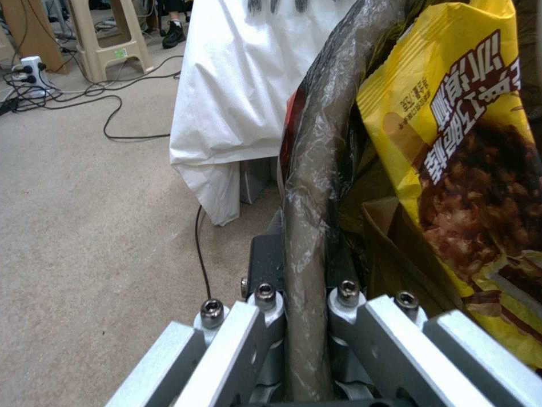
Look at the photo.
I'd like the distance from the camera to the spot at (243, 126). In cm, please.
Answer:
40.0 cm
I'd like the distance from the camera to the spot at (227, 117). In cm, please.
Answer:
40.0 cm
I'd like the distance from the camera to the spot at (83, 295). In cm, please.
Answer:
54.2 cm
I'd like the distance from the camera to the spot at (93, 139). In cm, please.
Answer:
98.3 cm
